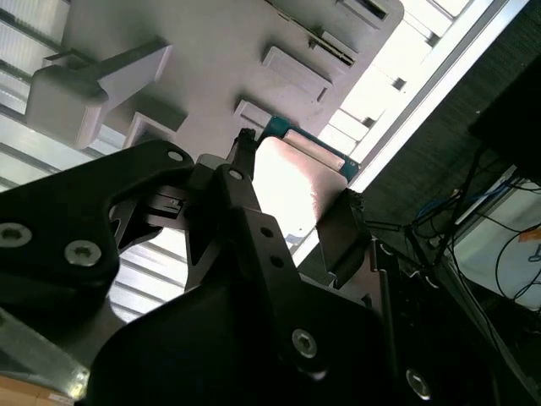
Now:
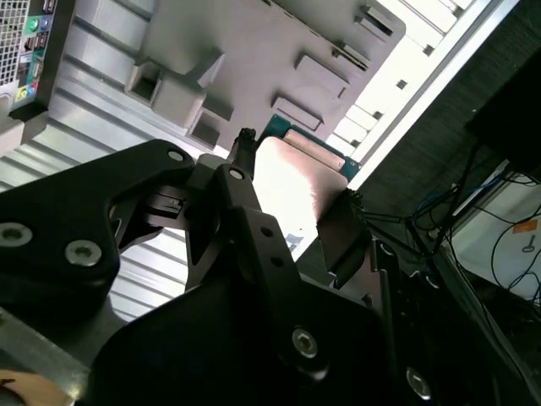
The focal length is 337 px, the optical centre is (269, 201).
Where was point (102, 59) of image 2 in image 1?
[18, 52]
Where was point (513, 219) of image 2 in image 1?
[519, 227]
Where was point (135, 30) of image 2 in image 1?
[55, 15]
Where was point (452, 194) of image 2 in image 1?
[455, 201]
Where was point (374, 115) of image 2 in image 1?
[364, 122]
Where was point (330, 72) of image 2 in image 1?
[306, 68]
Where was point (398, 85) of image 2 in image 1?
[395, 84]
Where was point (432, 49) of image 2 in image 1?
[437, 38]
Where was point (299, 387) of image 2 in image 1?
on the gripper
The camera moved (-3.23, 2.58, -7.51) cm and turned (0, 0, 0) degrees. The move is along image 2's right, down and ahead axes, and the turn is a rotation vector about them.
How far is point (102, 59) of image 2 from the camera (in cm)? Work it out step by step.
Same point in image 1: (18, 52)
Lens distortion: small
Without the rotation = (18, 52) rotated by (0, 0, 0) degrees = (18, 52)
Shift in x = 18 − 102 = -84 px
Pixels from centre = 18 − 269 = -251 px
Depth = (focal length × move right − pixels from centre × move ahead) / shift = (337 × (-3.23) − (-251) × (-7.51)) / (-84) = (-1088.51 − 1885.01) / (-84) = -2973.52 / (-84) = 35.4 cm
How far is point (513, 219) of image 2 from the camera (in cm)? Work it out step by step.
Same point in image 1: (519, 227)
Lens distortion: small
Without the rotation = (519, 227) rotated by (0, 0, 0) degrees = (519, 227)
Shift in y = 227 − 219 = 8 px, too small to triangulate
Depth ≈ 127.9 cm
